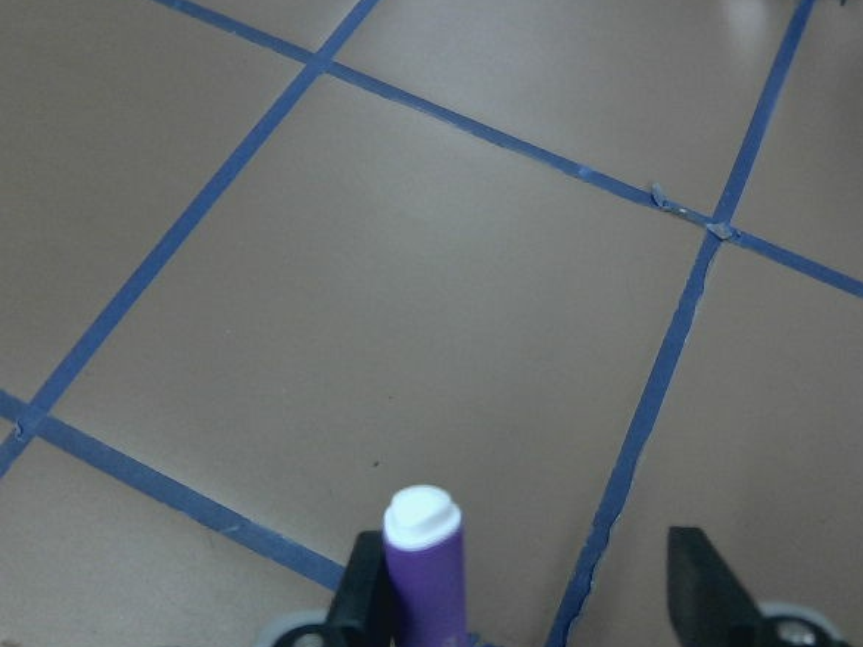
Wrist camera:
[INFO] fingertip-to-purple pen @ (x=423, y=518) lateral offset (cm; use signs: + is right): -2.3
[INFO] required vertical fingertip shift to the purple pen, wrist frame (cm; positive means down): -1.8
